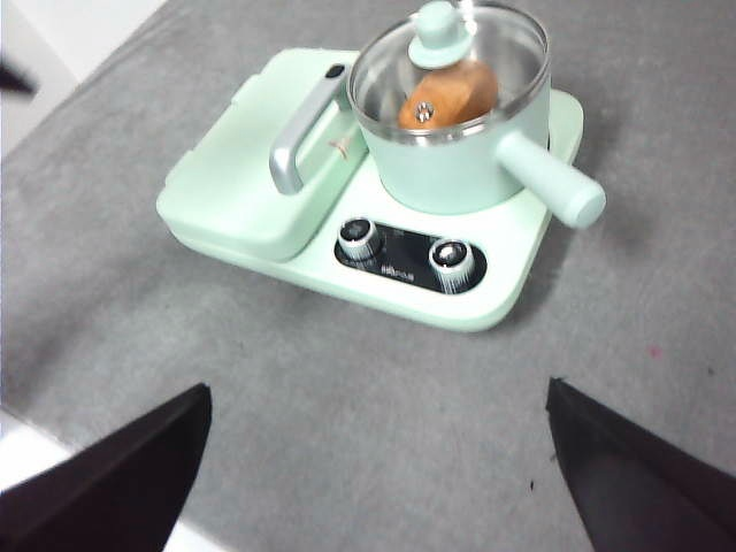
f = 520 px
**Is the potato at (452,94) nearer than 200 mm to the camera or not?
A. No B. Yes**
A.

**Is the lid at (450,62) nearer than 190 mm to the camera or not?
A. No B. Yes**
A.

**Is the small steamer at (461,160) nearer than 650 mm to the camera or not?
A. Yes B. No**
A.

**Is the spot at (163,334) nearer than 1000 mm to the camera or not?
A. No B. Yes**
B.

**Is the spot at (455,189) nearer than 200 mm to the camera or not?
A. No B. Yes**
A.

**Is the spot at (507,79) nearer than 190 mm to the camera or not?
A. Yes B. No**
B.

